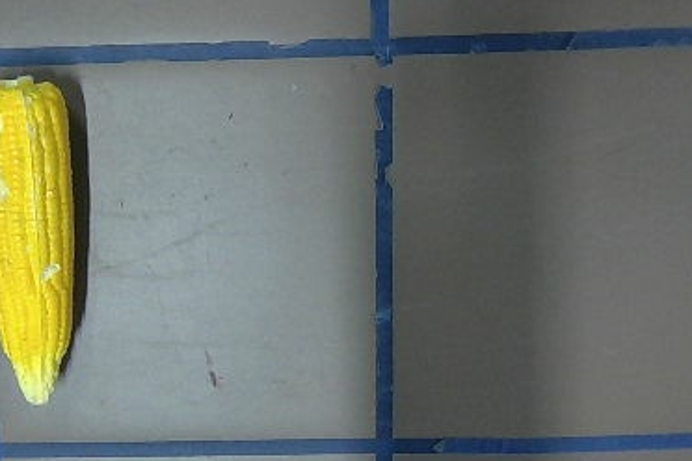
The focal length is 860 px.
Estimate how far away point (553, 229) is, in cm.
49.4
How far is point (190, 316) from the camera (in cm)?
51.0
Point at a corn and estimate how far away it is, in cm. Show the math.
Location: (17, 114)
Edges: (15, 81), (37, 403)
Span in the image = √((37 - 15)² + (403 - 81)²) = 323 px
Real span ≈ 18.4 cm
Distance = focal length · real span / span in the image = 860 · 18.4 / 323 = 49.0 cm
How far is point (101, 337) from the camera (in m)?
0.515
